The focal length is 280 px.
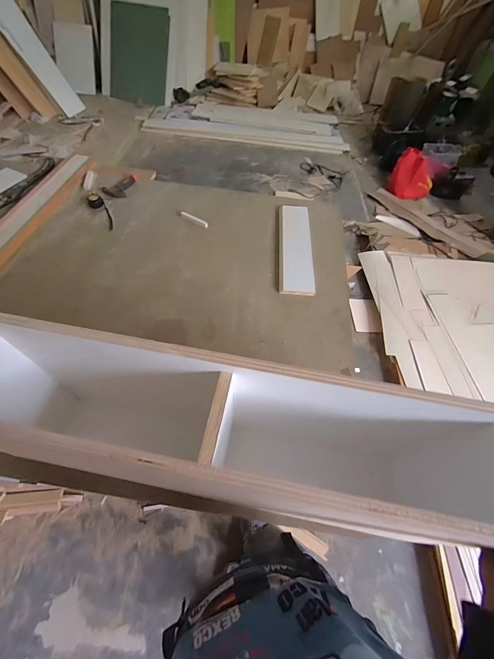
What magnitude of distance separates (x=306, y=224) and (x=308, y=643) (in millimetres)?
1102

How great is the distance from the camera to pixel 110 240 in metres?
1.029

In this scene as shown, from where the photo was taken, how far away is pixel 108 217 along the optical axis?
1088 mm

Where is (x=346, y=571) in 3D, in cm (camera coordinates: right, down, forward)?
(40.9, 99.2, 114.0)

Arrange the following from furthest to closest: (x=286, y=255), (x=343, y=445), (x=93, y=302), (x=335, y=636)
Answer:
(x=286, y=255)
(x=93, y=302)
(x=343, y=445)
(x=335, y=636)

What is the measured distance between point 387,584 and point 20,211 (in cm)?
205.6

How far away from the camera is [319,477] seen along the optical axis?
663mm

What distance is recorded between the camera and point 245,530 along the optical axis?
116.9cm

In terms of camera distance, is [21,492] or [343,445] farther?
[21,492]

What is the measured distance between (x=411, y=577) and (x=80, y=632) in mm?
1283

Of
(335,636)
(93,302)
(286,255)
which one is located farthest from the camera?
(286,255)

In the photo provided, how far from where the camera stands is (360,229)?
2.372 m

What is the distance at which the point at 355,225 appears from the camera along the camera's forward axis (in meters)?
2.428

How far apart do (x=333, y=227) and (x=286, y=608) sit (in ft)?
3.680

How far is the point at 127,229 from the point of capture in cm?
107.3

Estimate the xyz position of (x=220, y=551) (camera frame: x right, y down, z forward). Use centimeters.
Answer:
(-11.0, 91.5, 114.5)

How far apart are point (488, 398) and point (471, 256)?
130.2cm

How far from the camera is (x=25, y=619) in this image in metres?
1.015

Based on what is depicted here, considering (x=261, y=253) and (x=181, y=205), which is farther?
(x=181, y=205)

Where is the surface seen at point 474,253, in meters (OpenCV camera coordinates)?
(1.811, -0.603, 2.205)

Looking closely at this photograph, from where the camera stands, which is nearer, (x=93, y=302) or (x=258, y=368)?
(x=258, y=368)

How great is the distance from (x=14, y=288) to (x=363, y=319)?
1818mm

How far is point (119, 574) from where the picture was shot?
1.099 m
